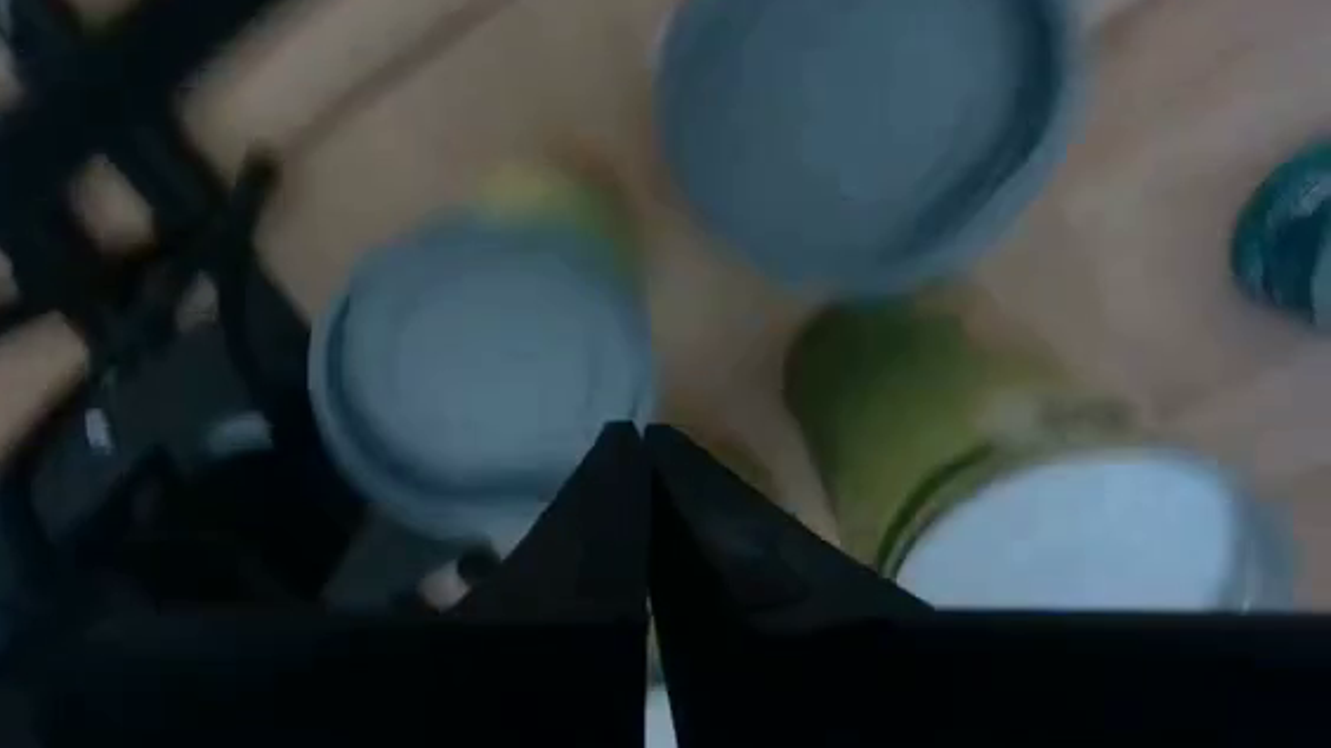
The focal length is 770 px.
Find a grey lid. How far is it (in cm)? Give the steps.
Pixel: (867, 55)
Edge pixels: (659, 95), (1063, 95)
Size in the image = 1063 - 659 = 404 px
True size: about 6.4 cm
Depth = focal length * true size / size in the image = 770 * 6.4 / 404 = 12.2 cm
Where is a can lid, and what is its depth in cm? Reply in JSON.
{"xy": [1112, 527], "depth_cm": 13.3}
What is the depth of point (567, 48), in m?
0.201
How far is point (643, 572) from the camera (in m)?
0.064
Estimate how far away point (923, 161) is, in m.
0.127
